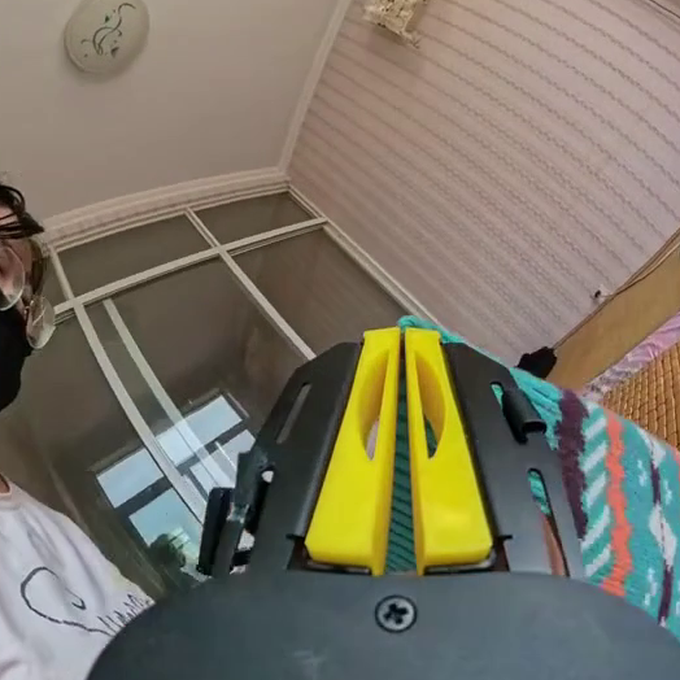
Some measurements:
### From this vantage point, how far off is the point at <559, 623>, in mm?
38 millimeters

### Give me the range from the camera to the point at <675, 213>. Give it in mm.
1176 millimeters

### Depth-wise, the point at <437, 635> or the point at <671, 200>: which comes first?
The point at <437, 635>

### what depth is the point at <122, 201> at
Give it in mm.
2006 millimeters

